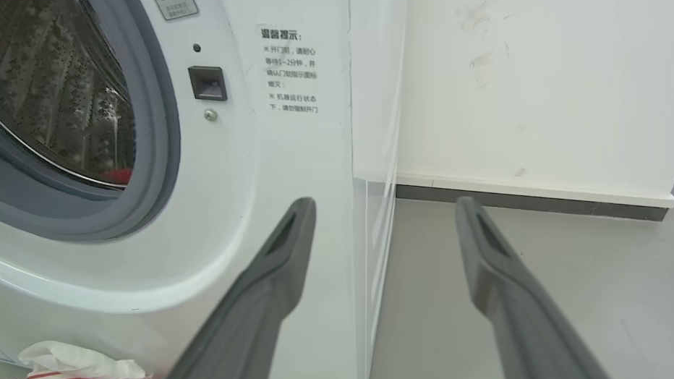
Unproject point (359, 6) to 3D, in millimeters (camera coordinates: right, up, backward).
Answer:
(13, 106, -205)

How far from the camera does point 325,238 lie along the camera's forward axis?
27.5 cm

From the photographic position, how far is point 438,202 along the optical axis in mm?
934

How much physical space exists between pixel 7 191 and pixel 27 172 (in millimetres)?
51

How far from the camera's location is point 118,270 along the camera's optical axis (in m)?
0.396

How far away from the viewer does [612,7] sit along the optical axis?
60.7cm

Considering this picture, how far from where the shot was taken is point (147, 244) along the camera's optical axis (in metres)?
0.362

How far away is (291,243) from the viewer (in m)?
0.094

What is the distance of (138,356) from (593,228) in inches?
37.00

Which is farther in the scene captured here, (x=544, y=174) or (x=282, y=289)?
(x=544, y=174)

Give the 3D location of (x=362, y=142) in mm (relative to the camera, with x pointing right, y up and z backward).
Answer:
(19, 35, -259)

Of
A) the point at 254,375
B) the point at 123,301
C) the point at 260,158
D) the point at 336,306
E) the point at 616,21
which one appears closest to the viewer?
the point at 254,375

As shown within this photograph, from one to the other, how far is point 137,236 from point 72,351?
7.41 inches

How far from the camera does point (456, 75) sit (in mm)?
757

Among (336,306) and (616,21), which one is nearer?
(336,306)

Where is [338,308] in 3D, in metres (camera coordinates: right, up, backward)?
(0.002, -0.106, -0.320)

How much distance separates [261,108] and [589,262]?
2.638 ft

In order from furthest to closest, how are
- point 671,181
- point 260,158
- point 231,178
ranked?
1. point 671,181
2. point 231,178
3. point 260,158

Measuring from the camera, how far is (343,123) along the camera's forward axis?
0.220m

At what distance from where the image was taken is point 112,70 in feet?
2.354

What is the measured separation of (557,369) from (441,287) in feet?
2.237

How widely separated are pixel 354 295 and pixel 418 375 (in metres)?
0.337

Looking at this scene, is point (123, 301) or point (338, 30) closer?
point (338, 30)
